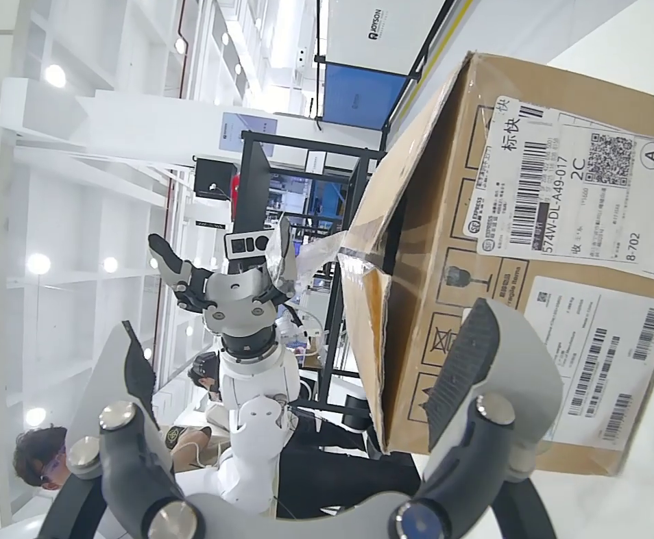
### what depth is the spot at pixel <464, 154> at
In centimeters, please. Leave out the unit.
19

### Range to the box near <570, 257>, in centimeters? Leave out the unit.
19

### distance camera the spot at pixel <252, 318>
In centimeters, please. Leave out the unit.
32

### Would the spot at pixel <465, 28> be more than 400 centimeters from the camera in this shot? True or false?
false

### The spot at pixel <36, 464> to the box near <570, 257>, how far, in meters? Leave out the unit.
1.48

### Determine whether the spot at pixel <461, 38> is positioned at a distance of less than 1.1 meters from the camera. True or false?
false

